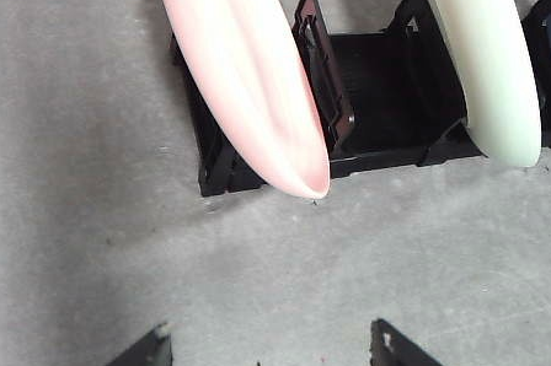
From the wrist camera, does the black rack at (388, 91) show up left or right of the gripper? Right.
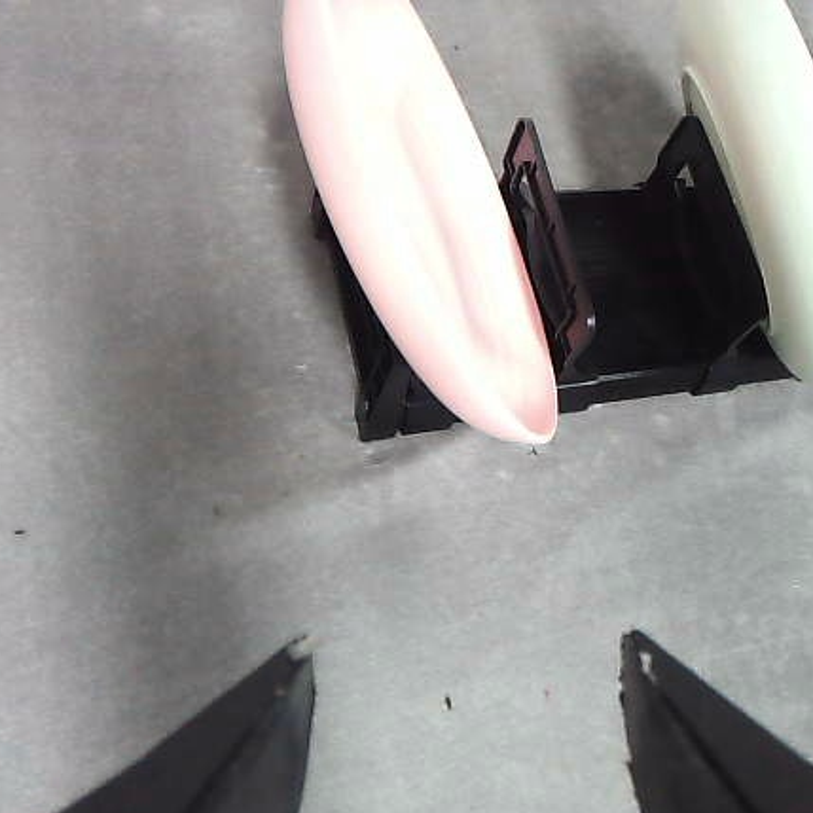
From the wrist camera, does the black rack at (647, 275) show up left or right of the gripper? Right.
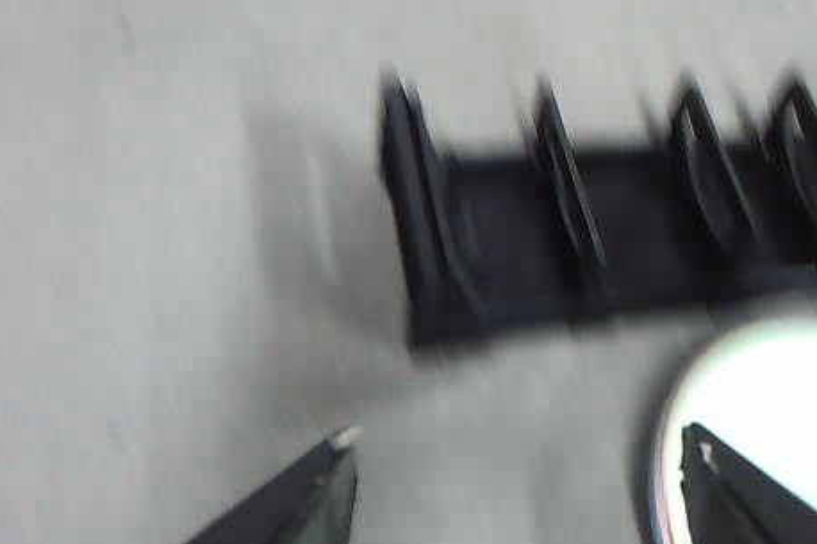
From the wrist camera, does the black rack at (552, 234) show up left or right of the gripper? Right.
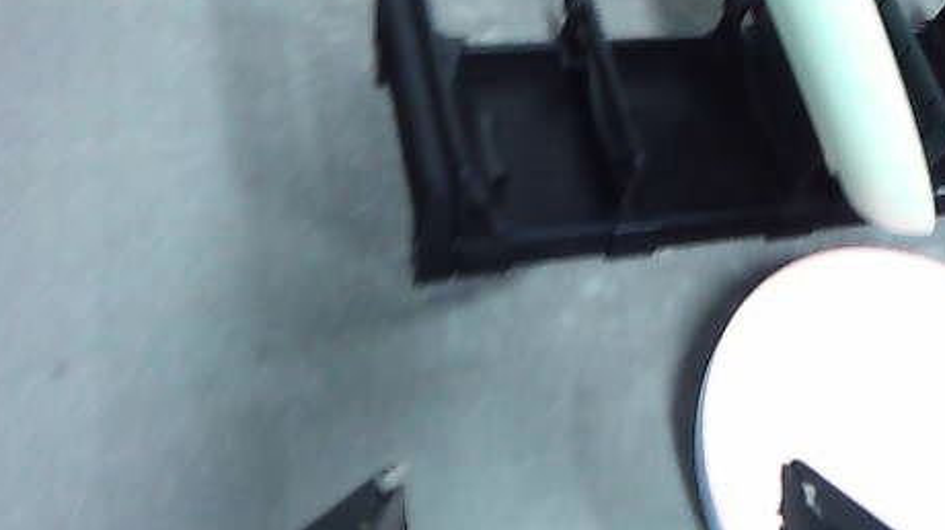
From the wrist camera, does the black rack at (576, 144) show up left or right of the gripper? Left.
